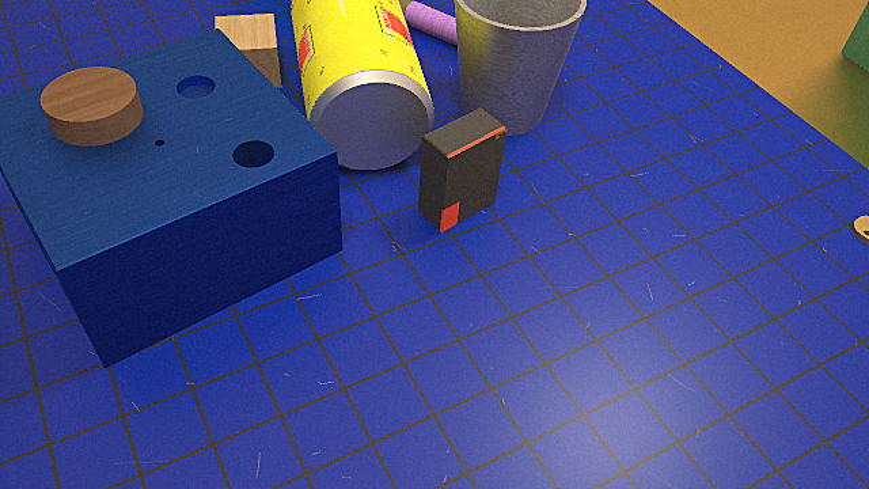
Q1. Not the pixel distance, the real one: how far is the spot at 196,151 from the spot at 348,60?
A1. 95 millimeters

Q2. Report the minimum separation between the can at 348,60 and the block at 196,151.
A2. 16 millimeters

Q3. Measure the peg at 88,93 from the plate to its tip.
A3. 13 millimeters

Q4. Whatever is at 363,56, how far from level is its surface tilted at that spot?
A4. 4 deg

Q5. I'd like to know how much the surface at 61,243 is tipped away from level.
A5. 0 deg

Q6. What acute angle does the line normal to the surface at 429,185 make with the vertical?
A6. 90 deg

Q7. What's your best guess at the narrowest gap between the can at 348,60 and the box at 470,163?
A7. 23 millimeters

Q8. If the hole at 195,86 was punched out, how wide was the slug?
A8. 18 millimeters

